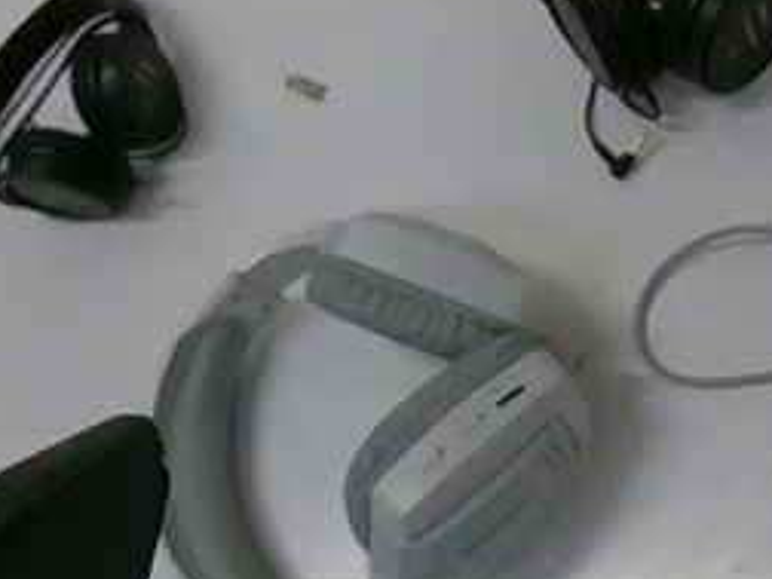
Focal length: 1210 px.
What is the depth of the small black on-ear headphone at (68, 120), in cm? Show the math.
Physical span ≈ 12.9 cm
Opposite edges: (3, 200), (148, 25)
Apparent span = √((148 − 3)² + (200 − 25)²) = 227 px
Depth = focal length × physical span ÷ apparent span = 1210 × 12.9 ÷ 227 = 68.8 cm
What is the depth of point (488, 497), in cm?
47.9
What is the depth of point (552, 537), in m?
0.541
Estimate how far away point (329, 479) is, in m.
0.593
